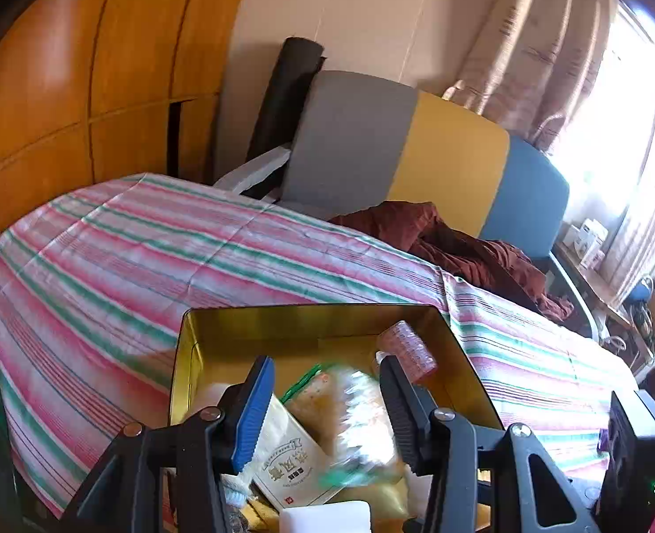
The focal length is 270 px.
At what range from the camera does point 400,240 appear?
558 millimetres

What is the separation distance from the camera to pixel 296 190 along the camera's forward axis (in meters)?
0.972

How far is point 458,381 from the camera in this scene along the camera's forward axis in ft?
0.808

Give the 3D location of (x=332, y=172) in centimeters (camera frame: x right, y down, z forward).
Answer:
(1.6, -33.4, 92.3)

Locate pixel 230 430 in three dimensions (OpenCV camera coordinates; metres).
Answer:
(-0.028, 0.046, 0.064)

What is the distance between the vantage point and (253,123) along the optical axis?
115.0cm

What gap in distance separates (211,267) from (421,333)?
285 mm

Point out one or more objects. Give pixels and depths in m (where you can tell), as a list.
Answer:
- cream sachet [287,462]: 0.139 m
- blurred clear wrapper [358,414]

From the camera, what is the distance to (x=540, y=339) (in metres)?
0.392

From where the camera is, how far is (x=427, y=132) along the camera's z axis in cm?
81.5

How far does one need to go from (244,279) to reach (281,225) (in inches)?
5.97

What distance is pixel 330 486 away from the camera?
13.0cm

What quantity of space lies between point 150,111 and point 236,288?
84.3 cm

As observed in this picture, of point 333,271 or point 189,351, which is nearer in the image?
point 189,351

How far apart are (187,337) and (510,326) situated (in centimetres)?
49.0

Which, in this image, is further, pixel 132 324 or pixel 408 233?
pixel 408 233

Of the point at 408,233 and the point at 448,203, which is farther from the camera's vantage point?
the point at 448,203

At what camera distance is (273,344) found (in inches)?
10.70
